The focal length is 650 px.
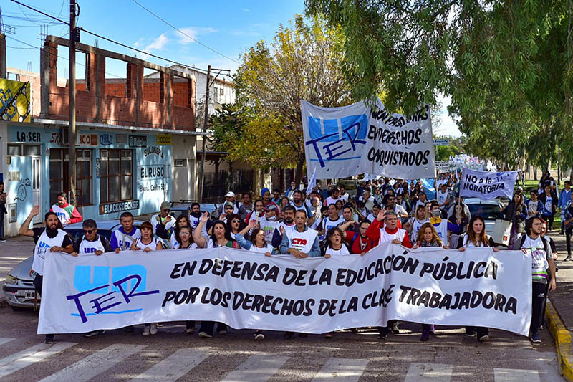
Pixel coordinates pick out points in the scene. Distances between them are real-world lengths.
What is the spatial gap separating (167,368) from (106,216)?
800 inches

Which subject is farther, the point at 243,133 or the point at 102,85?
the point at 243,133

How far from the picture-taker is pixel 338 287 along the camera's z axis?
29.2 feet

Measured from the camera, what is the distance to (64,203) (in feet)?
44.2

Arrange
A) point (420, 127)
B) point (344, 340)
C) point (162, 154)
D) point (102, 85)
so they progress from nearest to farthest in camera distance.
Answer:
point (344, 340)
point (420, 127)
point (102, 85)
point (162, 154)

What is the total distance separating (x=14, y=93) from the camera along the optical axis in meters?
20.2

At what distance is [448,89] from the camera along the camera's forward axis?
9914 mm

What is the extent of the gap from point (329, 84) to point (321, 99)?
2.49ft

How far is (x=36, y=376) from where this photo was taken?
23.7 ft

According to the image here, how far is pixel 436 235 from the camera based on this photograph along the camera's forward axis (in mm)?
9367

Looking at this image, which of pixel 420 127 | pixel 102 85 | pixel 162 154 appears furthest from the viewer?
pixel 162 154

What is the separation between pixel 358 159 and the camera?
12742 millimetres

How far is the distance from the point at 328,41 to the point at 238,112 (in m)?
11.5

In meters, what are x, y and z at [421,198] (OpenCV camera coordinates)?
(3.42, 0.18, 16.55)

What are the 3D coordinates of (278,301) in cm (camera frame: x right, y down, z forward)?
(-11, 151, 893)

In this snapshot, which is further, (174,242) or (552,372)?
(174,242)

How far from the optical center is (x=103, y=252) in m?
9.16

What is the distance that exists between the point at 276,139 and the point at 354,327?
73.0ft

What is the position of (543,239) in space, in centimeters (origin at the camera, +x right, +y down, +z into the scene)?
(340, 64, 866)

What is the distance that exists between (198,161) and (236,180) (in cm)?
723

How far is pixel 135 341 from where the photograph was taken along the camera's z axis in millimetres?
8930

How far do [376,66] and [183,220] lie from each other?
12.7 ft

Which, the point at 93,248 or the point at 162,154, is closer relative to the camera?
the point at 93,248
